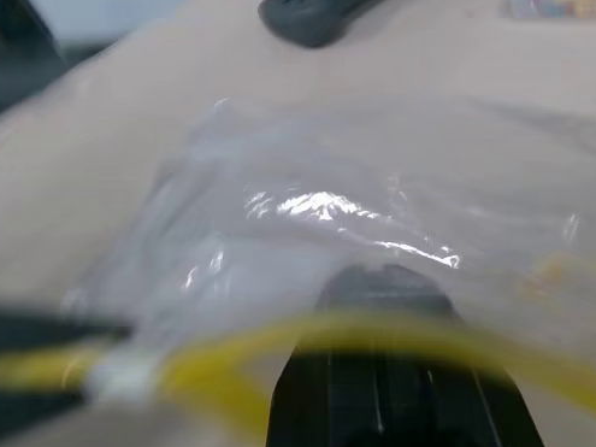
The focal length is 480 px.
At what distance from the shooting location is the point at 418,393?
6.2 cm

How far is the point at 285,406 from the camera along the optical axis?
0.201ft

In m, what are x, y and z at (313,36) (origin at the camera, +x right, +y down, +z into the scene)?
(0.013, -0.148, 0.377)

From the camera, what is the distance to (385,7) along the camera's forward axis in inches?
15.78

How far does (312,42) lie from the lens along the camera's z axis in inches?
15.08

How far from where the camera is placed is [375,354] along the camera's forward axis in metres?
0.067

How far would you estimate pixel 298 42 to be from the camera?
39.0cm

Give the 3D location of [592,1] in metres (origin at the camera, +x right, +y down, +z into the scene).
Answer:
(0.185, -0.139, 0.287)

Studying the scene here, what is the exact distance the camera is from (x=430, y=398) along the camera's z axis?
2.40 inches

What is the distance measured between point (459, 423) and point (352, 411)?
0.013m

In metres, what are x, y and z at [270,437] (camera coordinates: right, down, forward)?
(-0.003, 0.027, 0.058)

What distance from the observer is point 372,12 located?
40.3cm

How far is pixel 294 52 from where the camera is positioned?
15.79 inches
